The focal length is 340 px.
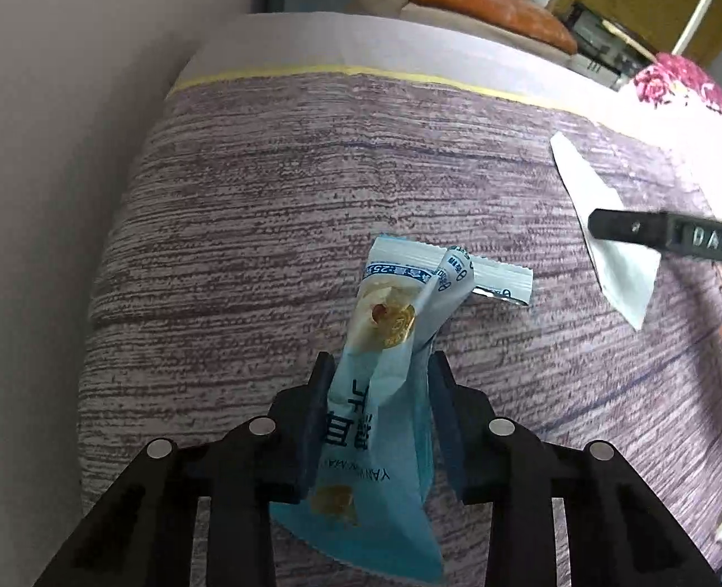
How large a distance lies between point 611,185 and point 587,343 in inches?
6.45

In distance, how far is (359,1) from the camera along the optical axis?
0.69 m

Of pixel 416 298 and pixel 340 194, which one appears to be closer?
pixel 416 298

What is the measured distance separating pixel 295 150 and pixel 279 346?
10.7 centimetres

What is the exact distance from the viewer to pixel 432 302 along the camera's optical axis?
4.40 inches

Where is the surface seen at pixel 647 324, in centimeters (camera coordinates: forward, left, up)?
(17.0, -19.1, -2.3)

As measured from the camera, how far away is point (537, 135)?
0.751ft

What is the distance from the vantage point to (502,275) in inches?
5.02

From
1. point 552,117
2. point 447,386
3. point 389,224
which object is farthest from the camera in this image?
point 552,117

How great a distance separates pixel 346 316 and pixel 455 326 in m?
0.05

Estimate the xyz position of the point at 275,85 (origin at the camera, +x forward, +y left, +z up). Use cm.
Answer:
(19.7, 6.0, 13.9)

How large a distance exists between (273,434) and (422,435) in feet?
0.17

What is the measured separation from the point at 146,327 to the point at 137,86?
194 mm

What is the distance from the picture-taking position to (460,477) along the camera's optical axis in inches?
2.60

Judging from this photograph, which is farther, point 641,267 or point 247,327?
point 641,267

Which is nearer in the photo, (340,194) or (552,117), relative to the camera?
(340,194)

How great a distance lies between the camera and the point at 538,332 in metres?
0.15

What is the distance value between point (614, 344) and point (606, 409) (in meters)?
0.04

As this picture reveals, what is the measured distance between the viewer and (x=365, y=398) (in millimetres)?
96

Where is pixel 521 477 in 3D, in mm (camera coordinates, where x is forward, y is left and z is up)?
(58, -32, -38)

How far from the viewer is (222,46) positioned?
8.53 inches

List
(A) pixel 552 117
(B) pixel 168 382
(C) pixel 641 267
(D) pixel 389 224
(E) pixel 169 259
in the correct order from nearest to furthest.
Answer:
1. (B) pixel 168 382
2. (E) pixel 169 259
3. (D) pixel 389 224
4. (C) pixel 641 267
5. (A) pixel 552 117

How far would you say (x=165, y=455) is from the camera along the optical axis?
6.4cm
